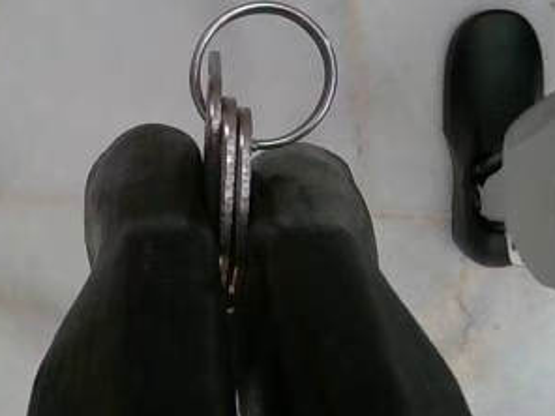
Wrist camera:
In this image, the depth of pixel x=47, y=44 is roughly 65.0cm.
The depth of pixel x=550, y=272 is 34.3cm.
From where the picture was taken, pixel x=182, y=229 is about 7.5cm away.
